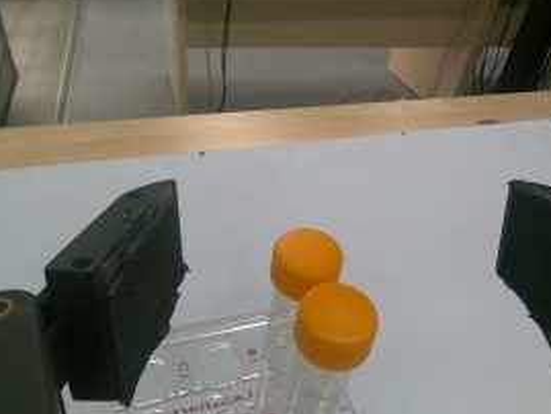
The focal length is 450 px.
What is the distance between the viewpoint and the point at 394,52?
7.578 feet

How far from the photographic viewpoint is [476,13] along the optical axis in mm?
1621

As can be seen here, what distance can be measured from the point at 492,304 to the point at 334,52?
2452mm

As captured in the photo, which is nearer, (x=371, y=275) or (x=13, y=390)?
(x=13, y=390)

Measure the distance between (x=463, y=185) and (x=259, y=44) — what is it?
128.2 cm

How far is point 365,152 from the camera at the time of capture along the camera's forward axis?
404mm

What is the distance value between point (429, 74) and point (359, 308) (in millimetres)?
2113

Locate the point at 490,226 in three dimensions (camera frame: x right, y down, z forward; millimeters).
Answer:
(167, 15, 337)

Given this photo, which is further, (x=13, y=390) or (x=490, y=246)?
(x=490, y=246)

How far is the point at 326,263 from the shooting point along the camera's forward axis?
0.13 meters

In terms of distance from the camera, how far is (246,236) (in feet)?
1.01

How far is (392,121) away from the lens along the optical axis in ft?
1.64

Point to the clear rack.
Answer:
[214, 386]

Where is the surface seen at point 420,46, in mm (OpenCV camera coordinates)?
(555, -613, 1659)

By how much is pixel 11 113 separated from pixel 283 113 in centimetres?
160.8

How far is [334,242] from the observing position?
134 millimetres

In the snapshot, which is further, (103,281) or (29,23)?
(29,23)

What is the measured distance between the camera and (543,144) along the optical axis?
44.7 cm
